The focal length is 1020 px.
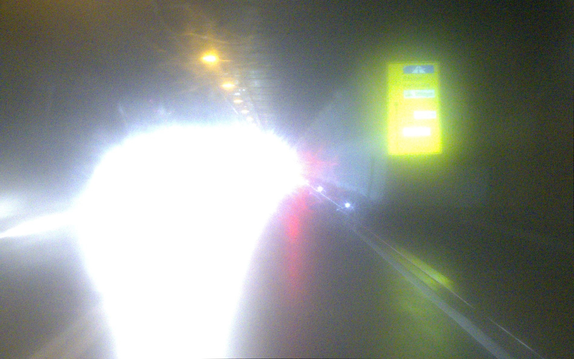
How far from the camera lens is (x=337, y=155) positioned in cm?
3339

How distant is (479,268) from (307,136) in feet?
22.8

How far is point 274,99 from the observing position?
3330 cm

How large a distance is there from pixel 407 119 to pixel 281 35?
193 inches

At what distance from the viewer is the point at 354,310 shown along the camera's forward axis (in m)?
33.2

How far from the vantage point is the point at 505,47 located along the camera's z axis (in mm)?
32617

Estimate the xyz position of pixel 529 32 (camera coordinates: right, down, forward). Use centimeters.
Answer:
(770, -448, 3231)

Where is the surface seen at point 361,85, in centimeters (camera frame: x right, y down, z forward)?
(247, -290, 3323)

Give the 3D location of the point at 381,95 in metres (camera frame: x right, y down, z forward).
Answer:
(3.12, -2.59, 33.22)

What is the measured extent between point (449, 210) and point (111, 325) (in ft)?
80.5

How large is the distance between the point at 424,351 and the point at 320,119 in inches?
321

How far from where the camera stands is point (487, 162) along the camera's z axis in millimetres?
32856

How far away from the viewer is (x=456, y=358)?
3275 centimetres

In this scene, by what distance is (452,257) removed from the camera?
3308 centimetres

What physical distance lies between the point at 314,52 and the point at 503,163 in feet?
23.1

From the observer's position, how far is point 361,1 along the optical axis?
3292 cm

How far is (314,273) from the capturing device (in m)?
33.3

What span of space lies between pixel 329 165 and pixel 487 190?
510cm
